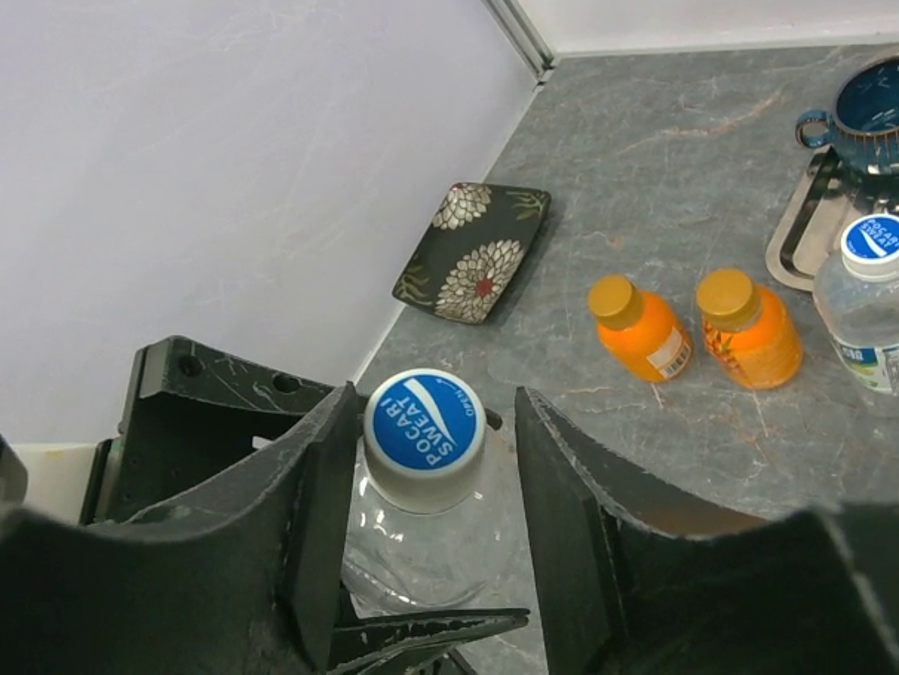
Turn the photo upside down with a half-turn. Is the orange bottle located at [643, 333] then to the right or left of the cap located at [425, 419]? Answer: Left
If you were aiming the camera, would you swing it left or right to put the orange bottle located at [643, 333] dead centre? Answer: Right
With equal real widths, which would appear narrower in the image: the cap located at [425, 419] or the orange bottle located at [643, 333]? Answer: The orange bottle
